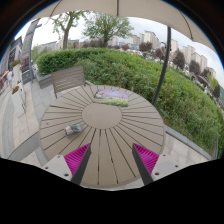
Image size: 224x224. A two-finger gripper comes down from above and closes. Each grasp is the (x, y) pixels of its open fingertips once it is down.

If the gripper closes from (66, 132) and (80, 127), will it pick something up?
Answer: No

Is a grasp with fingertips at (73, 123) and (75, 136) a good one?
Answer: Yes

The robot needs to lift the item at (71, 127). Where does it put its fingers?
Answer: [[71, 124], [74, 136]]

